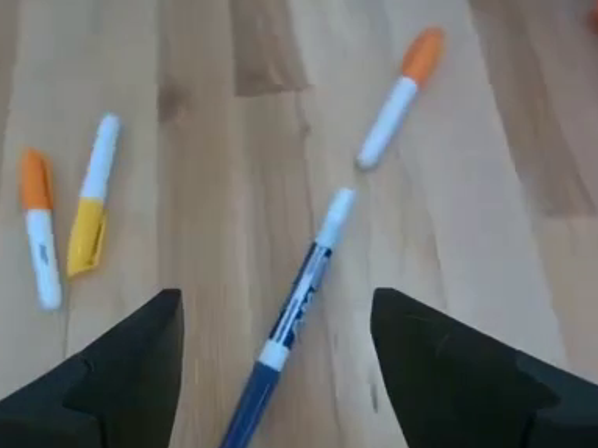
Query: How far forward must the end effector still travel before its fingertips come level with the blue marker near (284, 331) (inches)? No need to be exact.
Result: 4
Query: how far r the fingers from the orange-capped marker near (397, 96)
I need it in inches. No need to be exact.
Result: 7
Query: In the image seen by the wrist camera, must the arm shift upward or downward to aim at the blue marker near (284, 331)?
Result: down
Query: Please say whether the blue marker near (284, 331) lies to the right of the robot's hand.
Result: yes
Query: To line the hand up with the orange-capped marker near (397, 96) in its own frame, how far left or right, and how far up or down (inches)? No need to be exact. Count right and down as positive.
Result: (3, -1)
